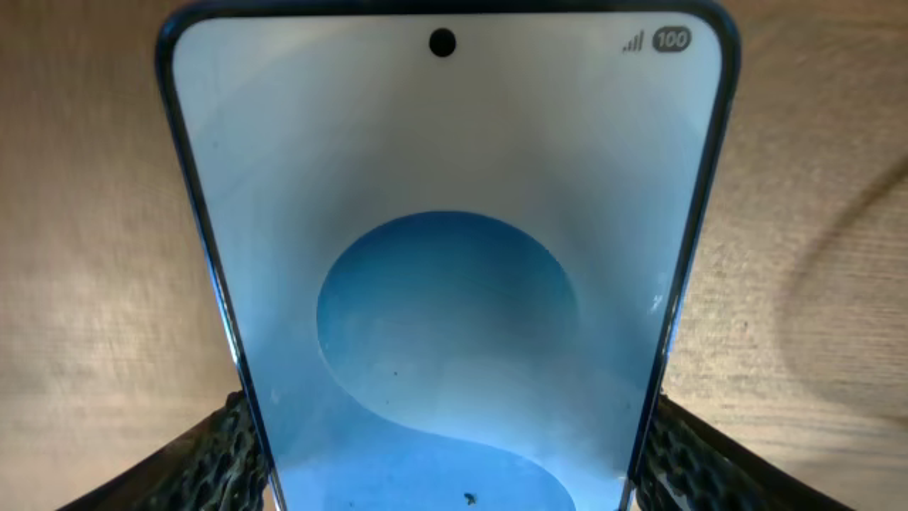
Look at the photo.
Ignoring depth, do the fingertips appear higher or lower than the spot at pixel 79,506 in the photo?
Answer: Higher.
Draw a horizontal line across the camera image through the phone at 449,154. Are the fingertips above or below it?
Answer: Below.
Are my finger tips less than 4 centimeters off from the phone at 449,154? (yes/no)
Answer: No.
